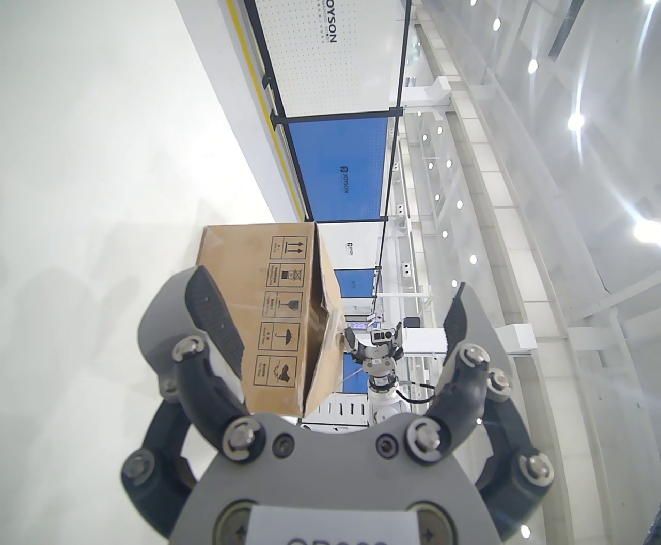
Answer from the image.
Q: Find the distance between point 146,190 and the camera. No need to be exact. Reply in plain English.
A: It's about 25 cm away.
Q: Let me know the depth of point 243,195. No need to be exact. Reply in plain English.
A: Looks like 47 cm.
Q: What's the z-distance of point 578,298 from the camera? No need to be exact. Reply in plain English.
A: 458 cm from the camera.
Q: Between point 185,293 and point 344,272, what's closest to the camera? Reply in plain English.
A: Point 185,293 sits closer.
